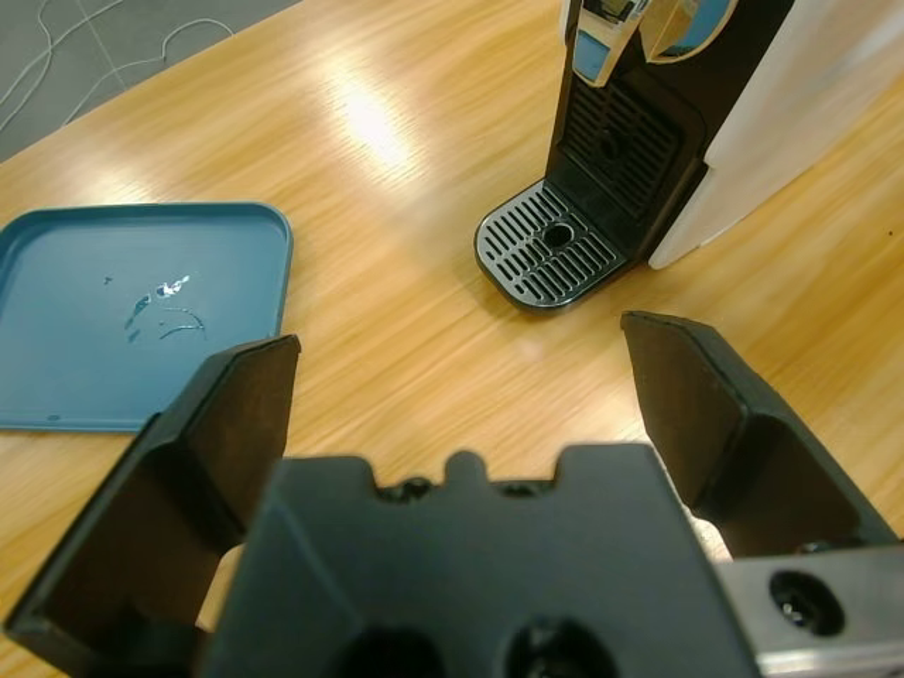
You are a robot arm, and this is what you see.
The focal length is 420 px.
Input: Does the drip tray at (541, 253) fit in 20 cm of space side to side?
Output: yes
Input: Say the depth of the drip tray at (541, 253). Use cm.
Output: 27.0 cm
